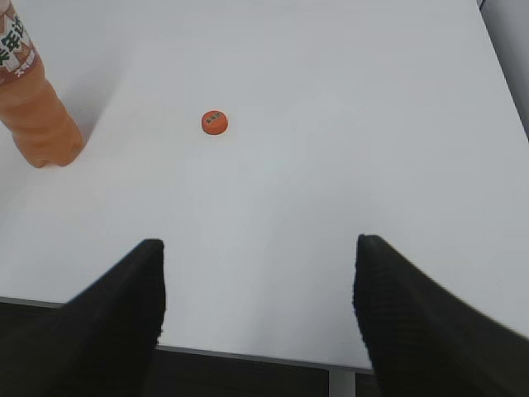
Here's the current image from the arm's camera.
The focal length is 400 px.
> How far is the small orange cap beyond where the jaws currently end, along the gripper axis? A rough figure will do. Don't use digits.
thirty-four centimetres
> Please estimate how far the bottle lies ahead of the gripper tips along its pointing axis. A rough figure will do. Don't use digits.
twenty-nine centimetres
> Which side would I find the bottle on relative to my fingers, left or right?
left
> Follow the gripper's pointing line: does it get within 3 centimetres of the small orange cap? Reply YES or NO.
NO
